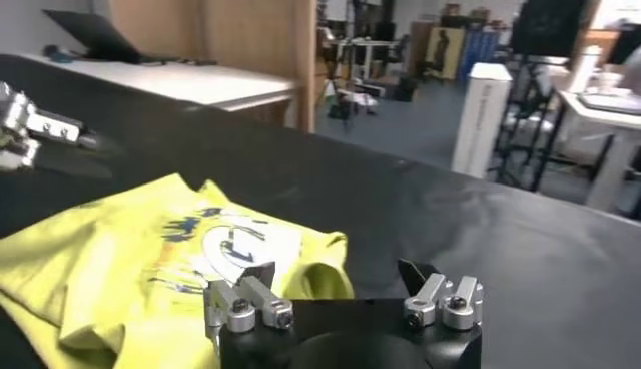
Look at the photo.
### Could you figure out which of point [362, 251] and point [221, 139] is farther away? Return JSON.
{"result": "point [221, 139]"}

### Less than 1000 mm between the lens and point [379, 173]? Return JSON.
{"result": true}

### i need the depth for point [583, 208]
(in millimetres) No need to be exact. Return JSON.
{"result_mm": 472}

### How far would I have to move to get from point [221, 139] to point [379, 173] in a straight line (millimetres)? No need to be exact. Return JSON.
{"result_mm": 313}

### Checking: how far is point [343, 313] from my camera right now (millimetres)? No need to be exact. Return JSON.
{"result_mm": 155}

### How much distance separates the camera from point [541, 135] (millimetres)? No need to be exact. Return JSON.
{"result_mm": 3139}

